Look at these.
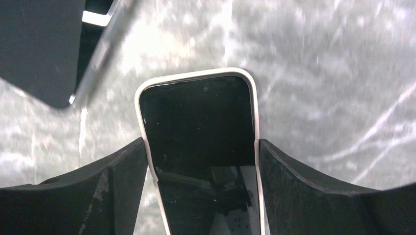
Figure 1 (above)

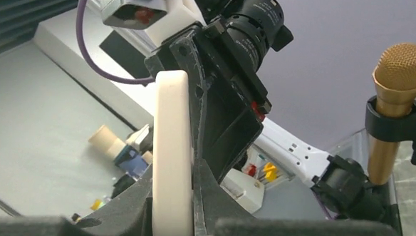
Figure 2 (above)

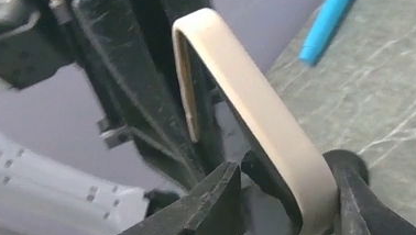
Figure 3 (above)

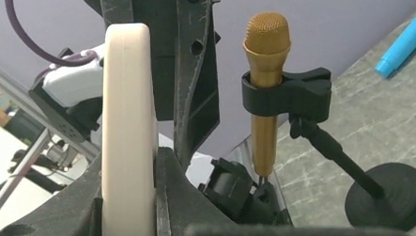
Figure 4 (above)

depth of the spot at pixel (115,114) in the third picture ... 26.7 centimeters
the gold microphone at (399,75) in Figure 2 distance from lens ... 31.0 centimeters
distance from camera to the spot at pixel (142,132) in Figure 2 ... 342.1 centimeters
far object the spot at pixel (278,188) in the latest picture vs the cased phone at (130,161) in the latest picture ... The spot at pixel (278,188) in the latest picture
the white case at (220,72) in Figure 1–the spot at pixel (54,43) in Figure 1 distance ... 10.7 centimeters
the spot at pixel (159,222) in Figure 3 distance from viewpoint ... 10.0 centimeters
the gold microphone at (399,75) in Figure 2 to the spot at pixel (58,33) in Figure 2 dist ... 374.9 centimeters
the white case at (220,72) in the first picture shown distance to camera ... 13.9 centimeters
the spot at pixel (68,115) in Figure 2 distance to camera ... 328.9 centimeters
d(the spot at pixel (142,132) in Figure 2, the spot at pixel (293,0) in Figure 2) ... 290.7 centimeters
